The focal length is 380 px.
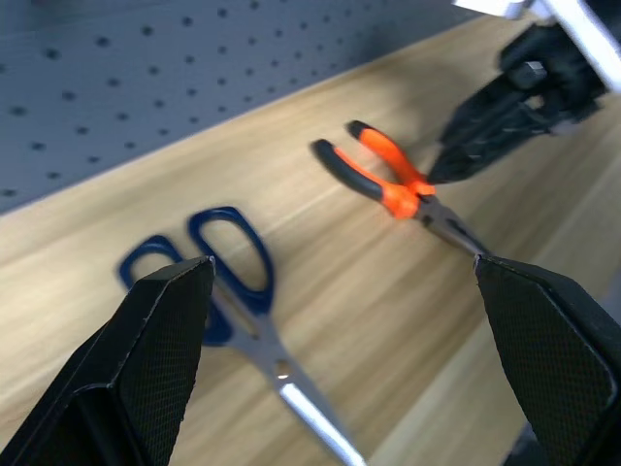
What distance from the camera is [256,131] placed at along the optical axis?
0.294 m

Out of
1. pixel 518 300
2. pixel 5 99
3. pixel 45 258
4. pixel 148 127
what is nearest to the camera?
pixel 518 300

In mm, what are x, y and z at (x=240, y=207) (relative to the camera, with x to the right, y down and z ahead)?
(-47, -20, 255)

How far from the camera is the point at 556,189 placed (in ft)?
1.075

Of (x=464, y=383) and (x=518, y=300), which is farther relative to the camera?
(x=464, y=383)

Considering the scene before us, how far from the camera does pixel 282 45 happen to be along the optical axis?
11.17 inches

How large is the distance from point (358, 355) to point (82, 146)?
0.206m

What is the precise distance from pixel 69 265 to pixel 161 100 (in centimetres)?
11.5

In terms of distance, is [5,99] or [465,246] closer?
[5,99]

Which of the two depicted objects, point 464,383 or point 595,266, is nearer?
point 464,383

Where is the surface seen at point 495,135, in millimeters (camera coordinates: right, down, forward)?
(113, -62, 232)

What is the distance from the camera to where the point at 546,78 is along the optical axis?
20.1cm

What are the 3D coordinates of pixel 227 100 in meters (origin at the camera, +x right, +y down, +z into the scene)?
(-0.061, -0.101, 0.282)

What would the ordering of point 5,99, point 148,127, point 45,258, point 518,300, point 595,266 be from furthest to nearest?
point 595,266
point 148,127
point 45,258
point 5,99
point 518,300

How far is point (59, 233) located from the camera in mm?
220

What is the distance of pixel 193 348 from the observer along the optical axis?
3.42 inches

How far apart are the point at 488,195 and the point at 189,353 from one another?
284 mm

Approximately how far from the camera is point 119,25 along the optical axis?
194 millimetres

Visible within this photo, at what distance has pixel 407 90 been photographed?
0.357 m

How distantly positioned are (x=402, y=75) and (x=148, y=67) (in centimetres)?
24.4

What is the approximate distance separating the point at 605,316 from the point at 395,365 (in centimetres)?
16.5

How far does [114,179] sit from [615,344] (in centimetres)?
26.2

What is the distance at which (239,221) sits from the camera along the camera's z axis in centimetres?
24.5
